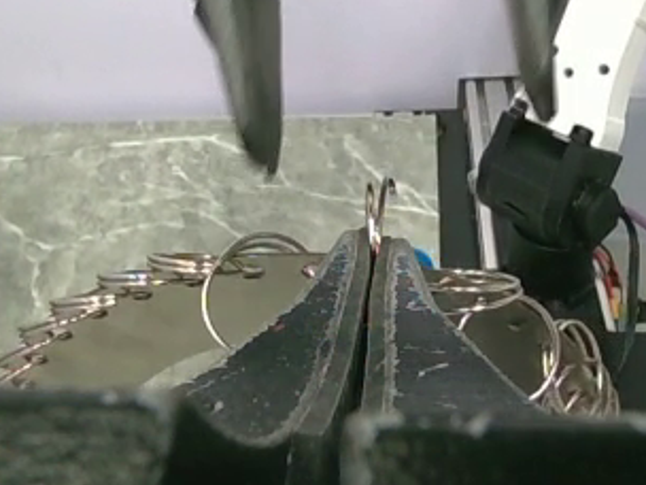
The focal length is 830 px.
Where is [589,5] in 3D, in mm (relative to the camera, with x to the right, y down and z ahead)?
(162, -144, 481)

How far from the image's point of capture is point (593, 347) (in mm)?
558

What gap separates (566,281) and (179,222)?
326 millimetres

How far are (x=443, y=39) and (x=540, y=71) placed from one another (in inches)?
26.82

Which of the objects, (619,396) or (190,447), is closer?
(190,447)

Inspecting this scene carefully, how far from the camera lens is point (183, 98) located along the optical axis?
87.4 cm

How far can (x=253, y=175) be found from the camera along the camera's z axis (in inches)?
29.72

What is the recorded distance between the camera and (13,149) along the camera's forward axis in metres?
0.82

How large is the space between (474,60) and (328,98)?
0.512 feet

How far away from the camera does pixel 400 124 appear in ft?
2.60

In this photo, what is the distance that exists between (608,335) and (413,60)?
1.209 ft

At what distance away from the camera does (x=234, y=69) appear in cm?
15.7

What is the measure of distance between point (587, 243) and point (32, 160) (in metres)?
0.52

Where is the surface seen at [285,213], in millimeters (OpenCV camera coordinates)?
(-30, -26, 711)

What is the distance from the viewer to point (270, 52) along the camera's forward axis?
180mm

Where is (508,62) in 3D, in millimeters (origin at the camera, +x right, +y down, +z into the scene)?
(188, -182, 815)

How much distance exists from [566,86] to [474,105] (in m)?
0.30

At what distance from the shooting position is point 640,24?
47.2 cm

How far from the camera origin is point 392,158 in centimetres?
75.5

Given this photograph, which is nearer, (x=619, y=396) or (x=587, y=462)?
(x=587, y=462)
